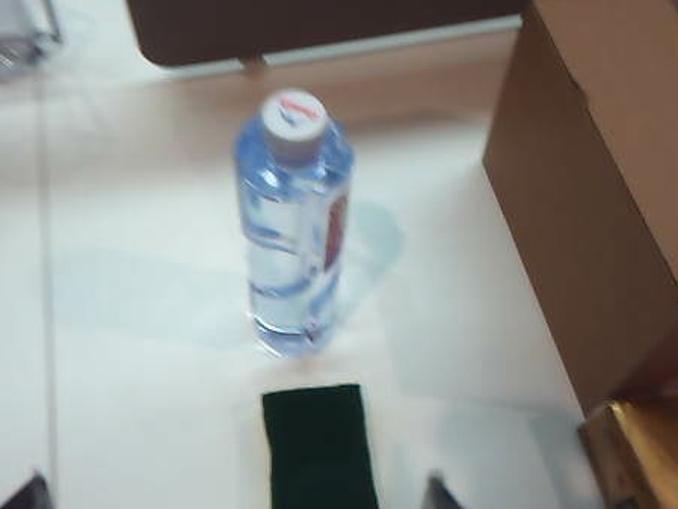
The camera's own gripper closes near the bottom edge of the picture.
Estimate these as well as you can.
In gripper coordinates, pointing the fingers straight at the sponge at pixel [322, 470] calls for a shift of 0.020 metres to the right and 0.275 metres down.
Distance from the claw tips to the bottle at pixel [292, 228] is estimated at 0.271 metres.
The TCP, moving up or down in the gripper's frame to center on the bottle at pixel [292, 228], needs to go 0.097 metres down.
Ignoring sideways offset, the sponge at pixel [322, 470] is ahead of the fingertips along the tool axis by 0.250 metres.
